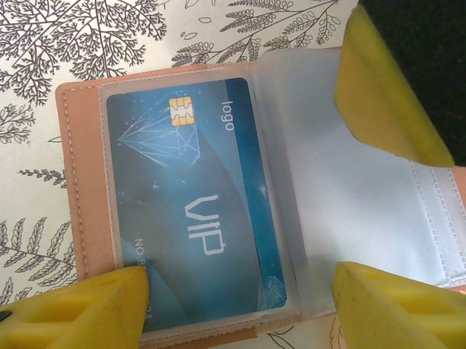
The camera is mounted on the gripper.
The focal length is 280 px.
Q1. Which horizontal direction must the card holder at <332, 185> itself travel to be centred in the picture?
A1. left

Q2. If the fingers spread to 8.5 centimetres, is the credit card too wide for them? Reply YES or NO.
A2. NO

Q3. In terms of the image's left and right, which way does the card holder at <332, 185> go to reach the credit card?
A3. left

